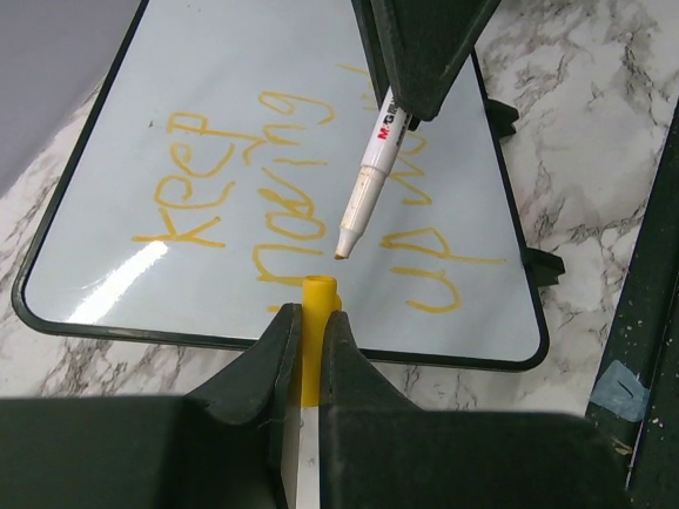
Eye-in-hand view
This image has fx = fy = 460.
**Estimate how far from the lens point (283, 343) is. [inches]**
Approximately 4 inches.

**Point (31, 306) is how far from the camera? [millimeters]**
About 225 millimeters.

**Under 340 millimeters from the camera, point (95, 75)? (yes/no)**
no

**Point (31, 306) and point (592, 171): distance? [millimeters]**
I get 395 millimeters.

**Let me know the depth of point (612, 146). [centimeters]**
It's roughly 37 centimeters from the lens.

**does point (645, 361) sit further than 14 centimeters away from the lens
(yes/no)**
yes

